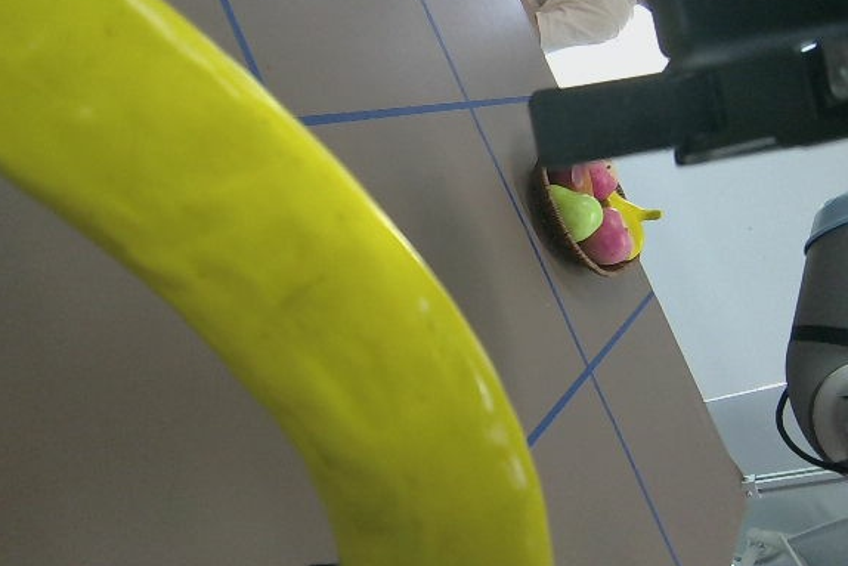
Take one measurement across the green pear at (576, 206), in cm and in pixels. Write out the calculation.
Actual size ≈ 5.2 cm
Endpoints: (560, 215), (594, 198)
Size in pixels = √((594 − 560)² + (215 − 198)²) = 38 px
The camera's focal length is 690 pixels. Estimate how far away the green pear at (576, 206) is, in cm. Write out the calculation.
Depth = focal length × actual size ÷ size in pixels = 690 × 5.2 ÷ 38 = 94.4 cm
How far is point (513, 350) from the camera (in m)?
0.795
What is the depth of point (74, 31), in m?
0.108
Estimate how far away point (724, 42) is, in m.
0.143
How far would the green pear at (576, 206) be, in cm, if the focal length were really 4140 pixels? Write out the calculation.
Depth = focal length × actual size ÷ size in pixels = 4140 × 5.2 ÷ 38 = 566.5 cm
